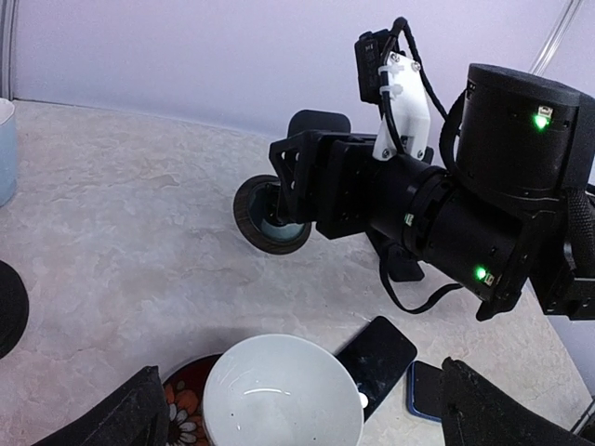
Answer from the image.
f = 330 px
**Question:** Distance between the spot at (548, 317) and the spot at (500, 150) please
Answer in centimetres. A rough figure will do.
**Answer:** 74

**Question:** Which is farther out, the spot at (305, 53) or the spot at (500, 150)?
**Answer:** spot at (305, 53)

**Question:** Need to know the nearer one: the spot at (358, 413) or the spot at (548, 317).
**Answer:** spot at (358, 413)

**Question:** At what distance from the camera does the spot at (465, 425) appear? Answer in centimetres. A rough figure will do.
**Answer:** 7

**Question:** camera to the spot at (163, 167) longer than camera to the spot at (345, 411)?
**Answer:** yep

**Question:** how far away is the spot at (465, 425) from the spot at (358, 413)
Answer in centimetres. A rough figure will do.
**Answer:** 16

